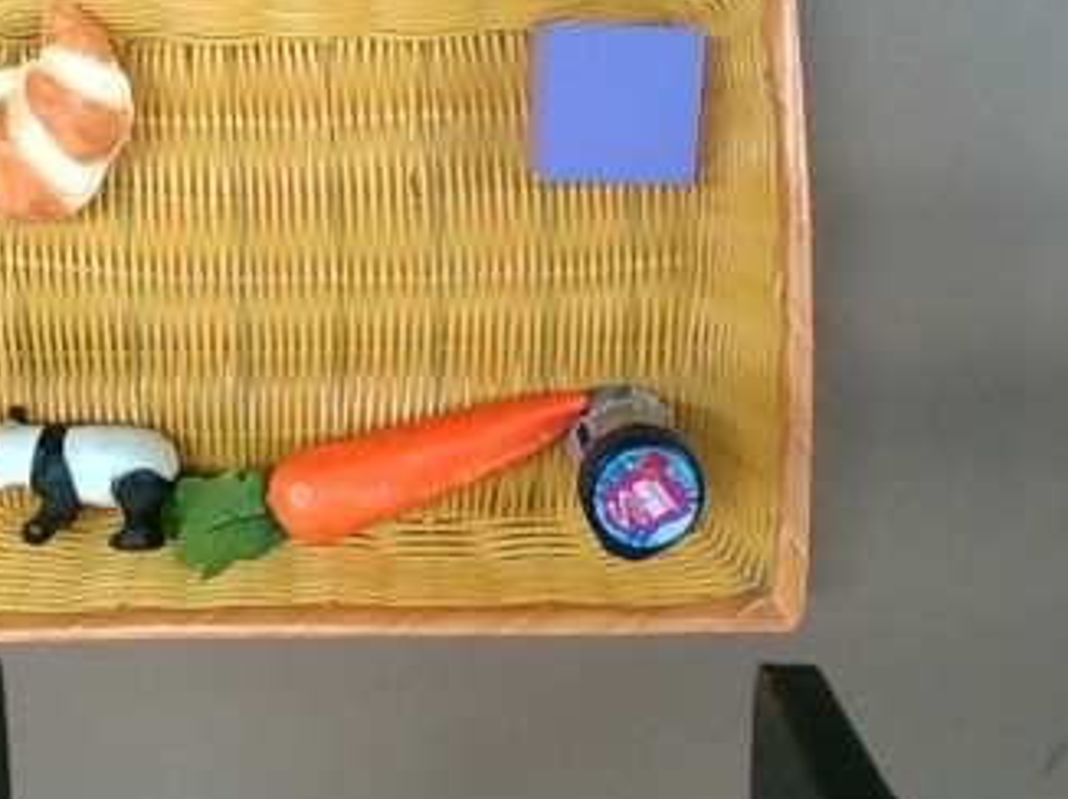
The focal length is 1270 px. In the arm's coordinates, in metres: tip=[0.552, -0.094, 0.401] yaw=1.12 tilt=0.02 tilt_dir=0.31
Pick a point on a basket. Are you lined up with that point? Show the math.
Basket: pixel (322, 247)
Going straight down, the gripper lands at: (425, 309)
Offset right in the image ~ -0.044 m
Offset up in the image ~ 0.029 m
Image right, in the arm's axes = (cos(yaw), sin(yaw)) = (cos(1.12), sin(1.12)) = (0.436, 0.900)
Image up, in the arm's axes = (-sin(yaw), cos(yaw)) = (-0.900, 0.436)
Move = offset right * image right + offset up * image up = -0.044 * (0.436, 0.900) + 0.029 * (-0.900, 0.436) = (-0.045, -0.027) m
New position = tip + move = (0.552, -0.094) + (-0.045, -0.027) = (0.507, -0.121) m
Distance to move = sqrt((-0.045)**2 + (-0.027)**2) = 0.052 m
Lined up (within 0.02 m)? 0.052 >= 0.02, so no
